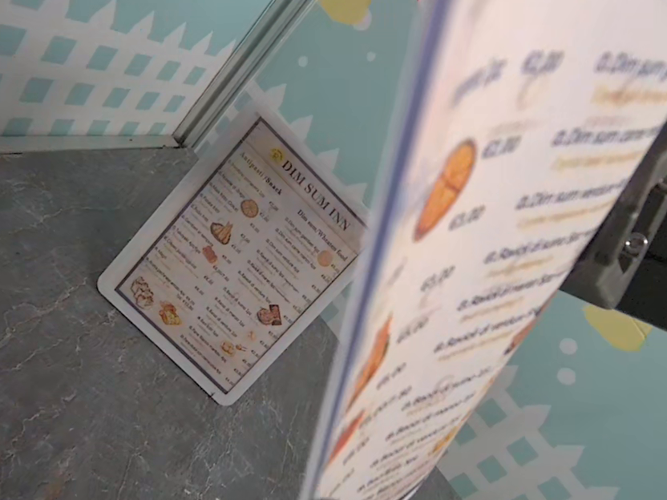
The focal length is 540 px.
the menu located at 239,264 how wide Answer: Around 206 millimetres
